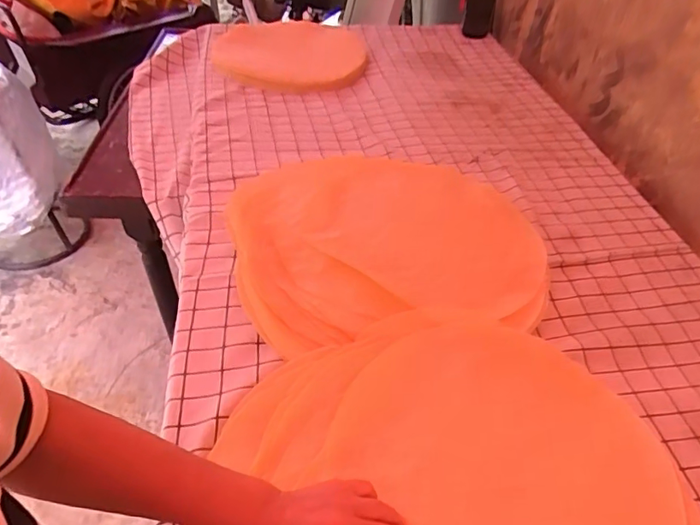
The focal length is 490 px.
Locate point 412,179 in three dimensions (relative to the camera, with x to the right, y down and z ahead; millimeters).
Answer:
(106, -135, 828)

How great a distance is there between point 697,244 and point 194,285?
89.5 cm

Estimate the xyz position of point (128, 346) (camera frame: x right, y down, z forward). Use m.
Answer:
(-0.705, 0.274, 1.597)

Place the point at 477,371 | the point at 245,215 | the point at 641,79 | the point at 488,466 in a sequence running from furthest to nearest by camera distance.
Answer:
the point at 641,79 > the point at 245,215 > the point at 477,371 > the point at 488,466

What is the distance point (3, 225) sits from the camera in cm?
169.4

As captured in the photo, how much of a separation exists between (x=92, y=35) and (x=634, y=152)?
185.2 centimetres

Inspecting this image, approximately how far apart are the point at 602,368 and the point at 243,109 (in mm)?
848

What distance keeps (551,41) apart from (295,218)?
1.009 m

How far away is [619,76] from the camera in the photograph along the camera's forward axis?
1.081 m

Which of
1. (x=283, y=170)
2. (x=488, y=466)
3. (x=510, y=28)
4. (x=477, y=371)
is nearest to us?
(x=488, y=466)

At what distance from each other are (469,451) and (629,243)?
498 millimetres

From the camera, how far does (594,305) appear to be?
69.1cm

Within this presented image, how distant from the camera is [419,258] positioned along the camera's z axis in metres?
0.680

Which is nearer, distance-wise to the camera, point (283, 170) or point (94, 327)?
point (283, 170)

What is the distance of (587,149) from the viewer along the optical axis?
996mm

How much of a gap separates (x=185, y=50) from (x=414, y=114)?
2.193 feet

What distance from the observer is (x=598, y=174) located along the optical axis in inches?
36.63

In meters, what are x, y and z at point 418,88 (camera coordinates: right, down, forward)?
(0.158, -0.394, 1.158)

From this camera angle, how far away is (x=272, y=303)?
641 millimetres

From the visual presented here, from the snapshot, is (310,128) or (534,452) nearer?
(534,452)

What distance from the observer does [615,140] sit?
109.6cm

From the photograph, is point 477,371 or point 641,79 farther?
point 641,79

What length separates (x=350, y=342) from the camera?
0.593m
